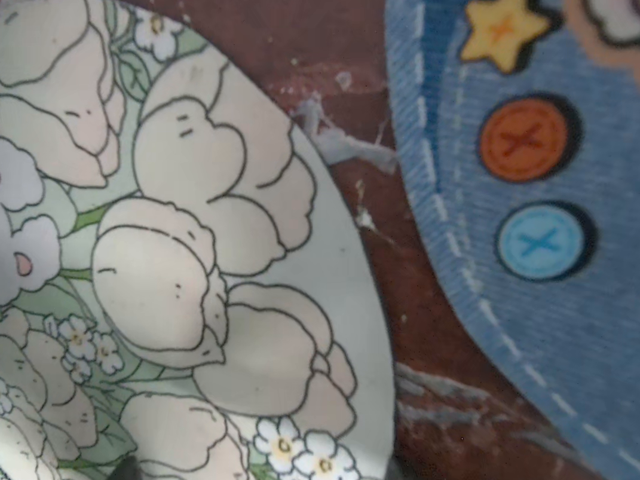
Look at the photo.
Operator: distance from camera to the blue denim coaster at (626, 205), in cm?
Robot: 7.5 cm
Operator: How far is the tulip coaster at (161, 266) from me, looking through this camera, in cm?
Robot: 10.3 cm
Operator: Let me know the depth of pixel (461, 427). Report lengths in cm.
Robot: 9.4 cm
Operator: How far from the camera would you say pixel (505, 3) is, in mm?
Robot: 72 mm
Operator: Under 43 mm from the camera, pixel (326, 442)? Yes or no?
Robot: No
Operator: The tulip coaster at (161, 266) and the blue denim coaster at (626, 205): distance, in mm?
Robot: 97 mm
